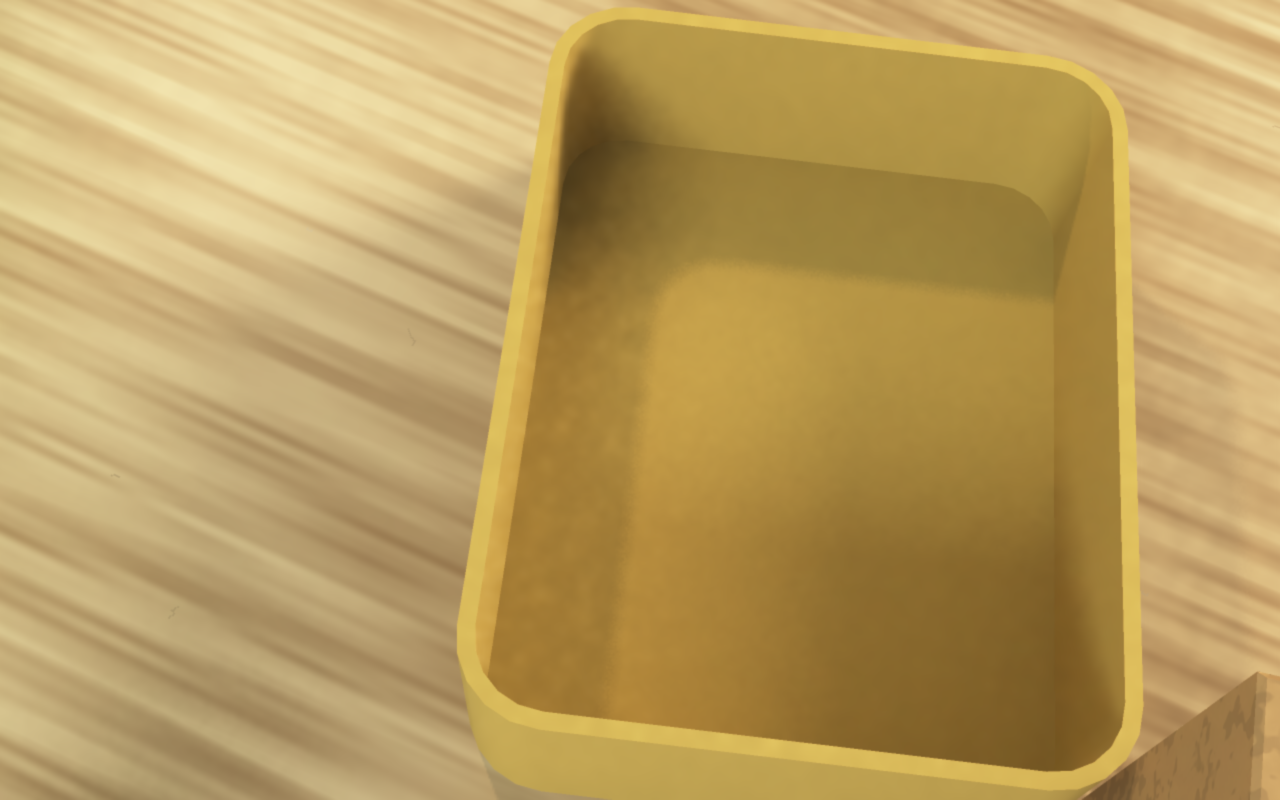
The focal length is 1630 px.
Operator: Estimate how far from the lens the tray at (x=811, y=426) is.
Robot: About 265mm
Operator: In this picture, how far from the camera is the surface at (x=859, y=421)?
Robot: About 265mm
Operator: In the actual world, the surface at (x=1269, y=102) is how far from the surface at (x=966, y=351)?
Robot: About 83mm
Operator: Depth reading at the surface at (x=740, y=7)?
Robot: About 305mm
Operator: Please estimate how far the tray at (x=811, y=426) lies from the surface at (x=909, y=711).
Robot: About 48mm
